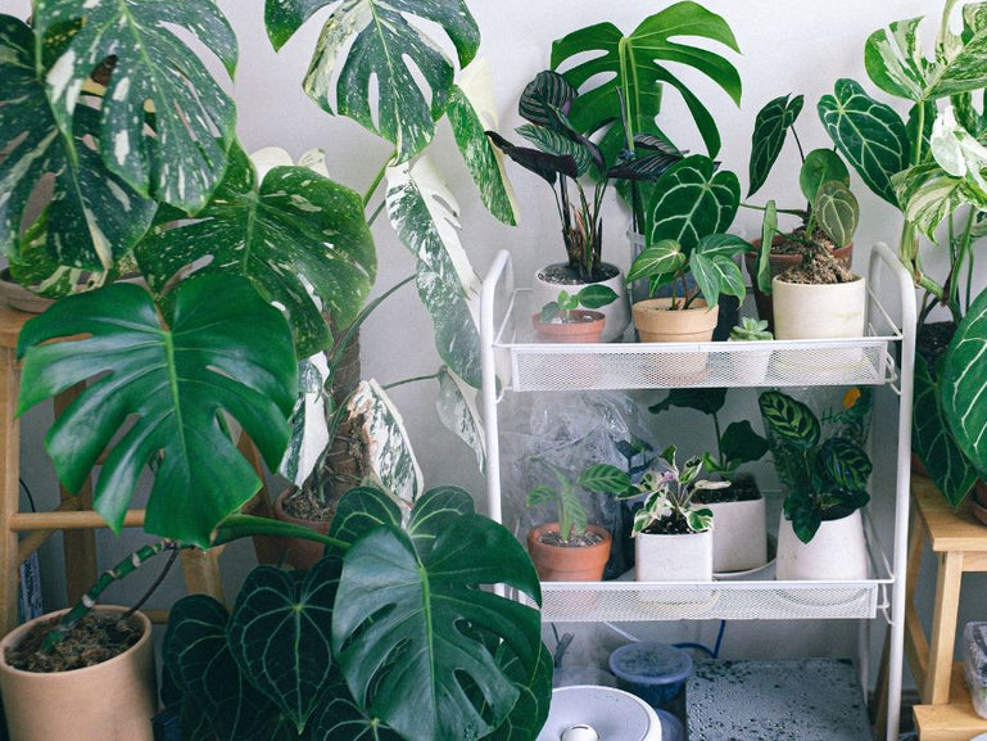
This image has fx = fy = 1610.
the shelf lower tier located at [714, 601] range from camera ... 2.0 metres
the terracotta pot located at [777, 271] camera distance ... 2.0 metres
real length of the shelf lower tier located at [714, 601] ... 0.4 metres
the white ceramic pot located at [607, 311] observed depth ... 2.0 metres
